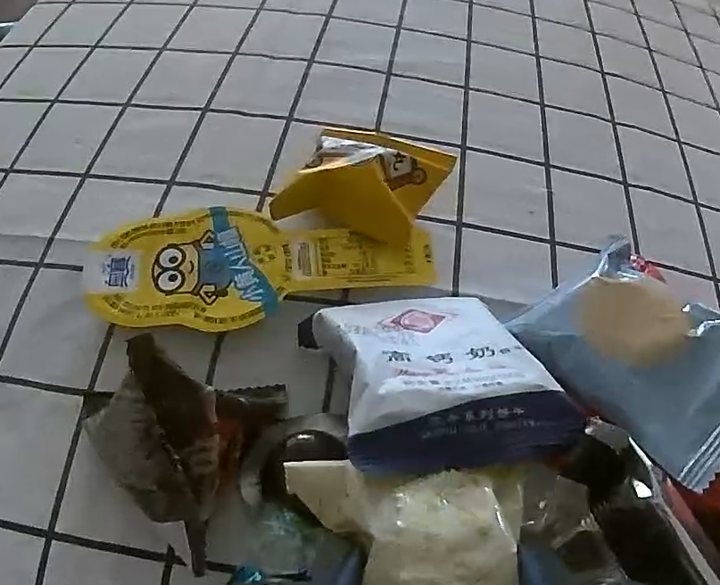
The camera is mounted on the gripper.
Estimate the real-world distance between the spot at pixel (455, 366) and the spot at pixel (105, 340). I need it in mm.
120 mm
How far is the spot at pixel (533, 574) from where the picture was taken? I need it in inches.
4.4 in
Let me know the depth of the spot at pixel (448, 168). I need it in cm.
25.7 cm
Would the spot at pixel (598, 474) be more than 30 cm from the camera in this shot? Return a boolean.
false
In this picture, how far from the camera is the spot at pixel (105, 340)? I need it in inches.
8.6 in
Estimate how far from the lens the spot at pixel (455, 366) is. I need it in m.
0.179 m
